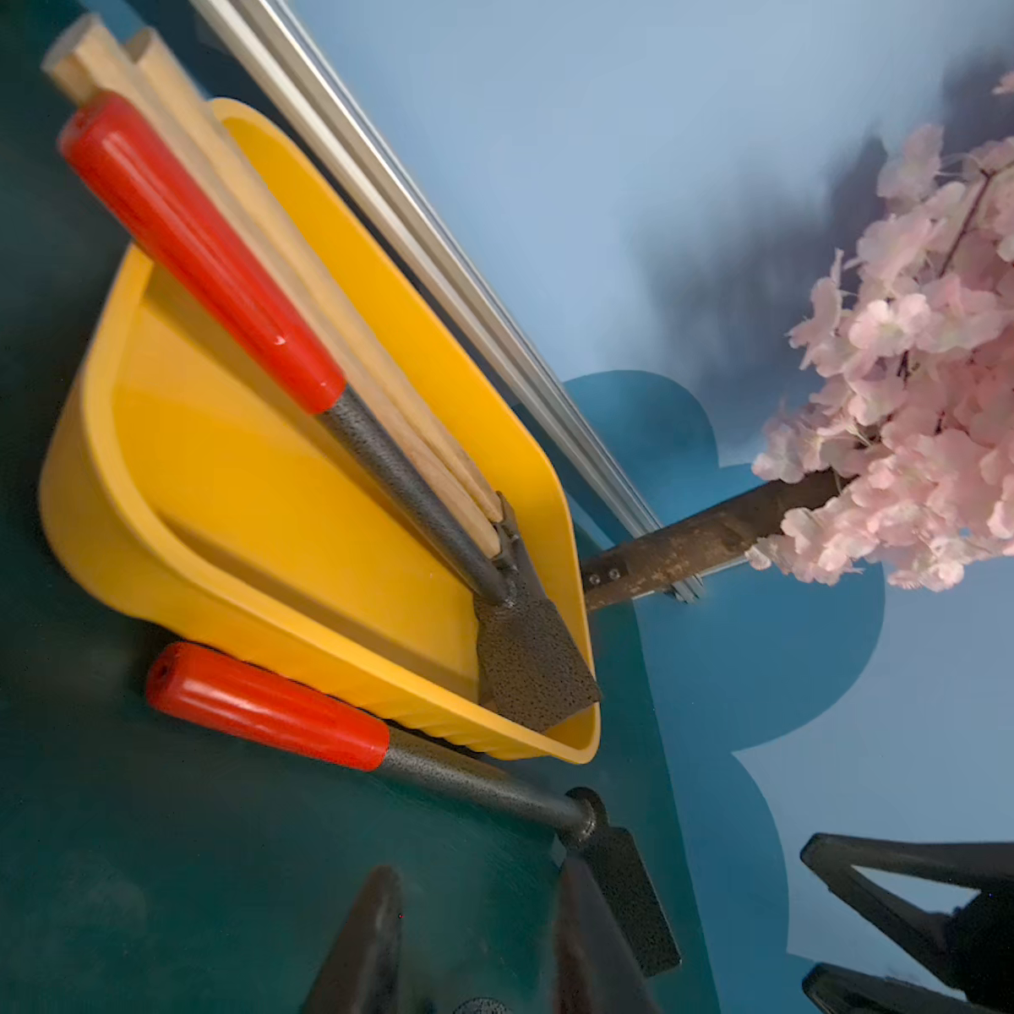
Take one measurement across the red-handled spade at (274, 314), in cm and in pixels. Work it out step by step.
Actual size ≈ 33.9 cm
Endpoints: (104, 92), (577, 712)
Size in pixels = sqrt((577 - 104)^2 + (712 - 92)^2) = 780 px
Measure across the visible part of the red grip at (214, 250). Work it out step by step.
Actual size ≈ 2.3 cm
Endpoints: (178, 280), (235, 233)
Size in pixels = sqrt((235 - 178)^2 + (280 - 233)^2) = 74 px
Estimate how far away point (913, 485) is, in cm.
39.9
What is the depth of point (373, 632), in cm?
32.2
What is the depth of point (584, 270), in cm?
45.9
